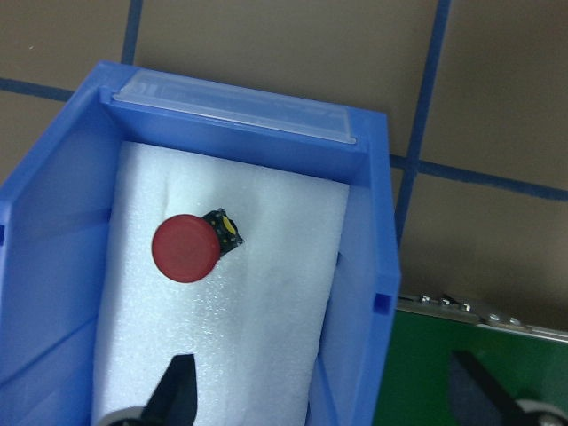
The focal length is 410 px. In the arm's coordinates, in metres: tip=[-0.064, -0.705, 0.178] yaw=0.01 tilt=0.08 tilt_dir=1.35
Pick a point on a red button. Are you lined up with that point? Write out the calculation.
Red button: at (186, 248)
Spot straight below the gripper: (301, 283)
Offset right in the image: about -0.066 m
Offset up in the image: about 0.038 m
Image right, in the arm's axes = (cos(yaw), sin(yaw)) = (cos(0.01), sin(0.01)) = (1.000, 0.010)
Image up, in the arm's axes = (-sin(yaw), cos(yaw)) = (-0.010, 1.000)
Move = offset right * image right + offset up * image up = -0.066 * (1.000, 0.010) + 0.038 * (-0.010, 1.000) = (-0.066, 0.037) m
Goal = tip + move = (-0.064, -0.705) + (-0.066, 0.037) = (-0.130, -0.668) m
Length of the move = sqrt((-0.066)^2 + 0.037^2) = 0.076 m
Lined up (within 0.02 m)? 0.076 >= 0.02, so no
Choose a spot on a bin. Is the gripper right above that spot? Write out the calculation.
Bin: at (56, 197)
Spot straight below the gripper: (301, 283)
Offset right in the image: about -0.141 m
Offset up in the image: about 0.067 m
Image right, in the arm's axes = (cos(yaw), sin(yaw)) = (cos(0.01), sin(0.01)) = (1.000, 0.010)
Image up, in the arm's axes = (-sin(yaw), cos(yaw)) = (-0.010, 1.000)
Move = offset right * image right + offset up * image up = -0.141 * (1.000, 0.010) + 0.067 * (-0.010, 1.000) = (-0.142, 0.066) m
Goal = tip + move = (-0.064, -0.705) + (-0.142, 0.066) = (-0.206, -0.639) m
Length of the move = sqrt((-0.142)^2 + 0.066^2) = 0.157 m
Lined up (within 0.02 m)? 0.157 >= 0.02, so no
